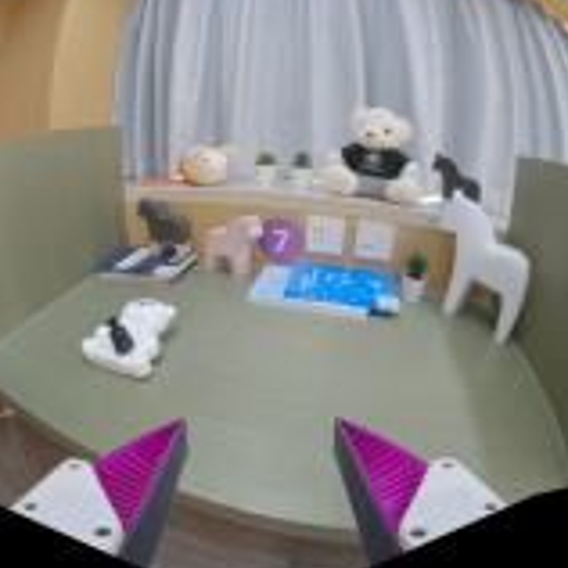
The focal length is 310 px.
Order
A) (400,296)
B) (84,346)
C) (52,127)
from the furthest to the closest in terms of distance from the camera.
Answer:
(52,127) > (400,296) > (84,346)

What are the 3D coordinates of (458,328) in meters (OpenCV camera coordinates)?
(0.368, 0.088, 0.582)

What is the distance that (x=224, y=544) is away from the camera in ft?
2.23

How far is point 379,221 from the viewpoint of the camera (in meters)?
0.70

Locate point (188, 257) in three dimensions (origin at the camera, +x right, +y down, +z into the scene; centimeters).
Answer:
(-24.1, -7.1, 77.5)

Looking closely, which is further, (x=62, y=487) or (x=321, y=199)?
(x=321, y=199)

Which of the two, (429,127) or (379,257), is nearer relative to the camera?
(379,257)

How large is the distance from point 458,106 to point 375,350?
1007mm

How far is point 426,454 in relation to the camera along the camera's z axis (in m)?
0.31

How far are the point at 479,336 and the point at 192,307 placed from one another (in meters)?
0.60

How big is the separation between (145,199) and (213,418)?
60.9 cm

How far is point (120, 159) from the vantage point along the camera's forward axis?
2.451 ft

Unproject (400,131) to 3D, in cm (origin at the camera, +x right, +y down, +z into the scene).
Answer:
(29.2, -37.5, 66.8)

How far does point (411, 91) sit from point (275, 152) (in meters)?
0.58

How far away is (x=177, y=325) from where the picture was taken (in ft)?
1.79

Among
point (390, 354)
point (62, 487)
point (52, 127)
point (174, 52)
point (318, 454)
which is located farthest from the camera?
point (174, 52)

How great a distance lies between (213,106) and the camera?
1.03 meters

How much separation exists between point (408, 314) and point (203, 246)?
53.5 cm

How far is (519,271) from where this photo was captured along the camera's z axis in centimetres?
47.3

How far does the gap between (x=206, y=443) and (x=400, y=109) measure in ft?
3.74

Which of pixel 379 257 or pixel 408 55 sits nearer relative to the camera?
pixel 379 257

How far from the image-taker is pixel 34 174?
46.6 centimetres

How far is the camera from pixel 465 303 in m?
0.69
